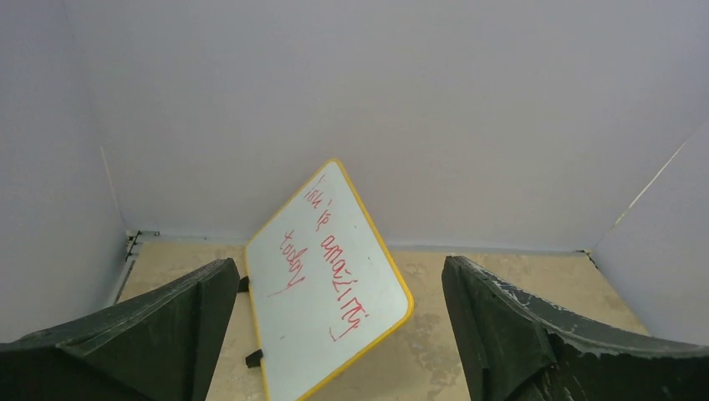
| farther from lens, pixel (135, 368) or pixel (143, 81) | Pixel (143, 81) |
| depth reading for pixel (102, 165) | 621 mm |
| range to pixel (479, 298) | 112 mm |
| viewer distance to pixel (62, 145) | 499 mm |
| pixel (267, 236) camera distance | 699 mm |
